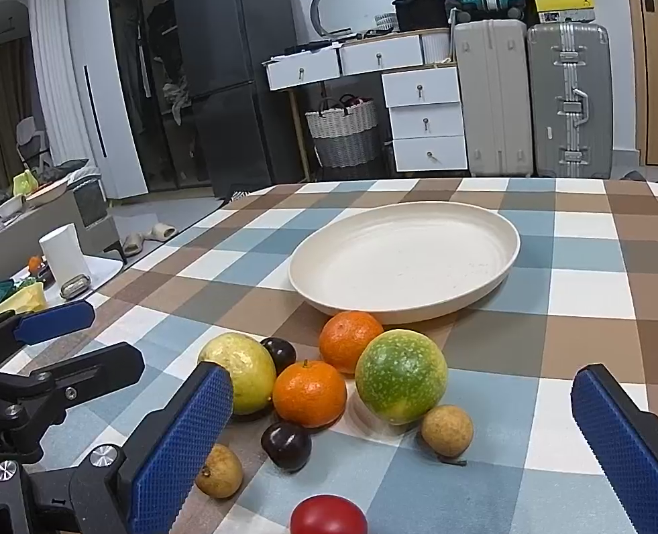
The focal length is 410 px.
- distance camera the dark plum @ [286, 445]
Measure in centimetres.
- about 20.2 cm
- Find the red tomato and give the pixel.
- [328, 527]
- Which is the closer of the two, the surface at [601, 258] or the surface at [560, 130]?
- the surface at [601, 258]
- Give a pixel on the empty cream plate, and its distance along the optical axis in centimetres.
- [404, 254], 39.4 cm
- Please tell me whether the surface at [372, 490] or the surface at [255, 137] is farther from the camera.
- the surface at [255, 137]
